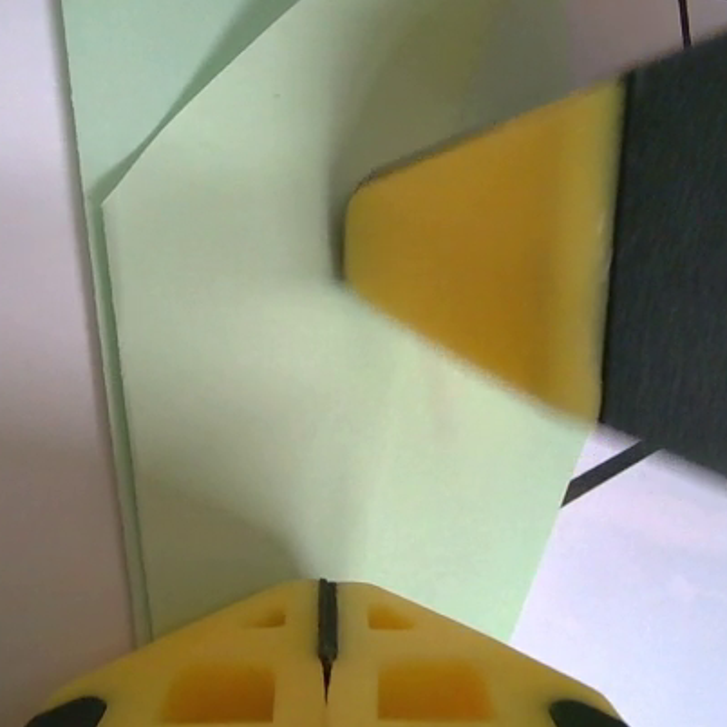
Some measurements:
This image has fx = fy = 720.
How far in the gripper's pointing direction does the paper at (310,443) lie beyond the fingertips?
Answer:
1.4 centimetres along the approach axis.
Which way should you move, and how far in each direction, so you point directly at the paper at (310,443)?
Answer:
Needs 0.2 centimetres to the left and 1.8 centimetres up to point at the paper at (310,443).
